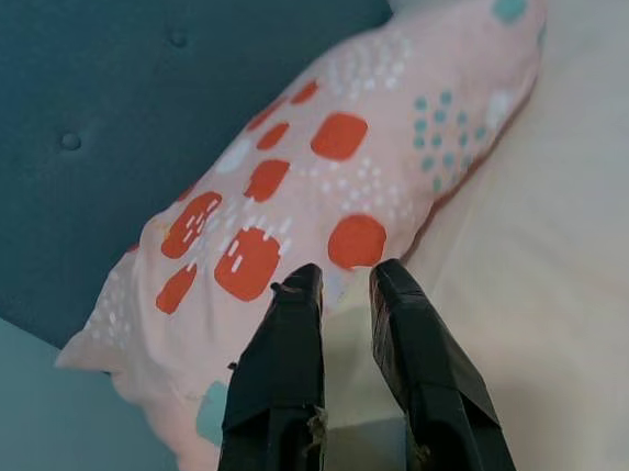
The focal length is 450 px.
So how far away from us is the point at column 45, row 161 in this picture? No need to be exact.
It's 559 mm away.
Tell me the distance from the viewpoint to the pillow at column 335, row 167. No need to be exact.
It's about 439 mm away.
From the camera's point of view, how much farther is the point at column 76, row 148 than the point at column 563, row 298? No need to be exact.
The point at column 76, row 148 is 209 mm farther back.
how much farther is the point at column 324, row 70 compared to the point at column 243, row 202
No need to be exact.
by 95 mm
